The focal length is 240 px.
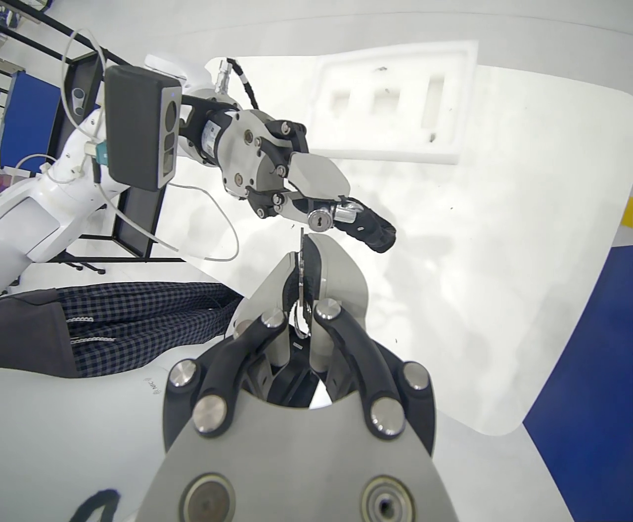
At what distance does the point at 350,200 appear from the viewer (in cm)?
19.5

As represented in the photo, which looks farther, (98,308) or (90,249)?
(90,249)

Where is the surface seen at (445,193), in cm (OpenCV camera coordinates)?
(24.7, -10.5, 42.6)

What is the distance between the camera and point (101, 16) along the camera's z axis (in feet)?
7.952

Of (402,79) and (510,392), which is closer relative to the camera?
(510,392)

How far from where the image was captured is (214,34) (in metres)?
1.620

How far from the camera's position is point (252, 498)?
4.4 cm

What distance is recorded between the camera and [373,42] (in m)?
1.135

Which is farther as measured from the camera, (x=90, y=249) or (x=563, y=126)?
(x=90, y=249)

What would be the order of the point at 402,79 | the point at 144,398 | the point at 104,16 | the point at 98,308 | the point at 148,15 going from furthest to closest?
1. the point at 104,16
2. the point at 148,15
3. the point at 98,308
4. the point at 402,79
5. the point at 144,398

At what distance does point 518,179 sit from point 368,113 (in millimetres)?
292

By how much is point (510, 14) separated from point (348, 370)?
1567 mm

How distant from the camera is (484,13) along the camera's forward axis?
920 millimetres

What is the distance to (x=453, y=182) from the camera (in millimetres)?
422

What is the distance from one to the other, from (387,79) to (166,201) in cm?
70.6

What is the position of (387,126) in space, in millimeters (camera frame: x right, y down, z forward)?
(145, -237, 443)

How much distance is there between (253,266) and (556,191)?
609 millimetres

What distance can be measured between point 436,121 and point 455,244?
8.70 inches

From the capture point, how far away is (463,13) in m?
0.958

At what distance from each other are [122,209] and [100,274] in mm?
1215

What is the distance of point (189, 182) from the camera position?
70.8cm

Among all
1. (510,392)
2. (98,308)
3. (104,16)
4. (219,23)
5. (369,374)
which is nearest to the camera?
(369,374)

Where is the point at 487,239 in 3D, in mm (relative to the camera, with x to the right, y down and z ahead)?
(305, -21, 397)
